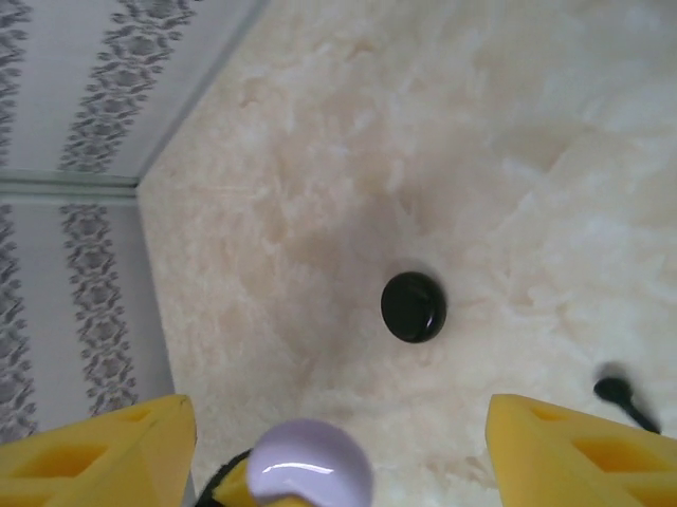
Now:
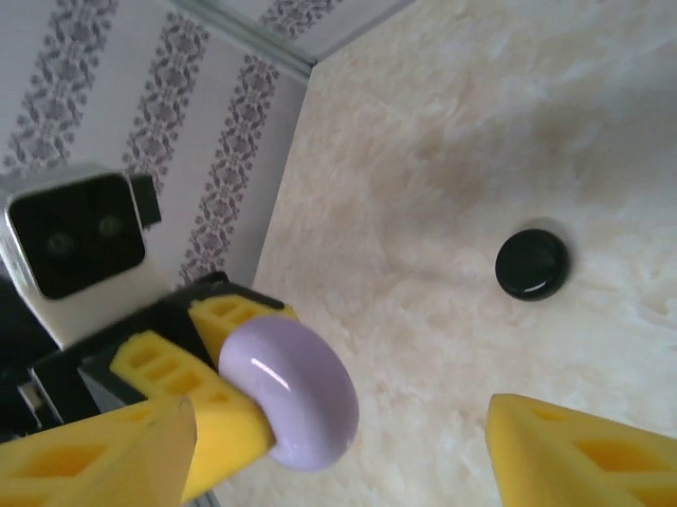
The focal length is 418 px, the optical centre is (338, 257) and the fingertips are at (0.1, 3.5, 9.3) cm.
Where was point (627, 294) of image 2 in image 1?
[498, 299]
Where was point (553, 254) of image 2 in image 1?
[423, 289]
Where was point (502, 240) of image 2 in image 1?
[379, 292]
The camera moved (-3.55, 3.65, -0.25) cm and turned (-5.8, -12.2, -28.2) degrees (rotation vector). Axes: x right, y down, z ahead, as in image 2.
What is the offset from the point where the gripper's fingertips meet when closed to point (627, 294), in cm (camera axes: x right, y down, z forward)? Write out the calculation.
Match in image 1: (498, 299)
Lens distortion: small
Without the rotation = (498, 299) rotated by (5.8, 12.2, 28.2) degrees = (570, 360)
Parallax in y = 360 − 294 = 66 px
Pixels from centre = 360 − 257 = 103 px
Depth = (focal length × move down − pixels from centre × move ahead) / parallax = (418 × 3.65 − 103 × (-0.25)) / 66 = (1525.7 − (-25.75)) / 66 = 1551.45 / 66 = 23.5 cm
Right of the camera ≈ 16.5 cm
Down from the camera ≈ 2.1 cm
Offset = (right, down, depth) − fingertips = (16.5, 2.1, 23.5) − (0.1, 3.5, 9.3) = (16.4, -1.4, 14.2) cm
Between the fingers? no
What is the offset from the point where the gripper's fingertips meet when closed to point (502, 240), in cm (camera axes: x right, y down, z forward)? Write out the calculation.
Match in image 1: (379, 292)
Lens distortion: small
Without the rotation = (379, 292) rotated by (5.8, 12.2, 28.2) degrees = (456, 289)
Parallax in y = 289 − 240 = 49 px
Pixels from centre = 289 − 257 = 32 px
Depth = (focal length × move down − pixels from centre × move ahead) / parallax = (418 × 3.65 − 32 × (-0.25)) / 49 = (1525.7 − (-8)) / 49 = 1533.7 / 49 = 31.3 cm
Right of the camera = (x − centre x) × depth / focal length = (502 − 338) × 31.3 / 418 = 12.3 cm
Down from the camera = (y − centre y) × depth / focal length = (240 − 257) × 31.3 / 418 = -1.3 cm
Offset = (right, down, depth) − fingertips = (12.3, -1.3, 31.3) − (0.1, 3.5, 9.3) = (12.2, -4.8, 22.0) cm
Between the fingers? no
